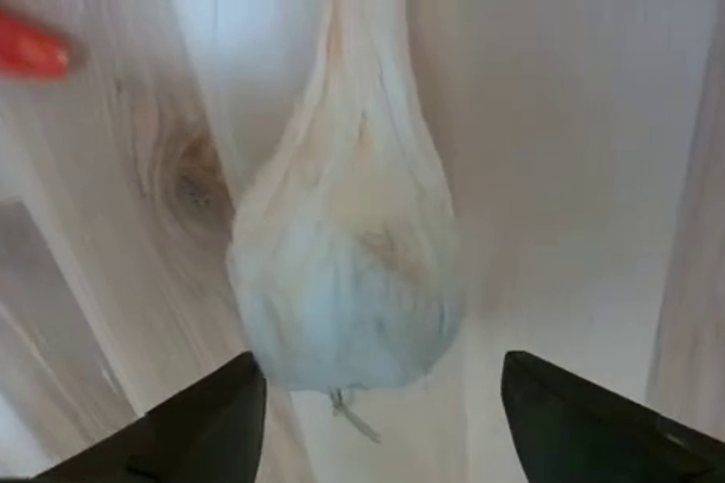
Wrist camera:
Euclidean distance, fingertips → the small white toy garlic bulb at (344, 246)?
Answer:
About 4cm from the small white toy garlic bulb at (344, 246).
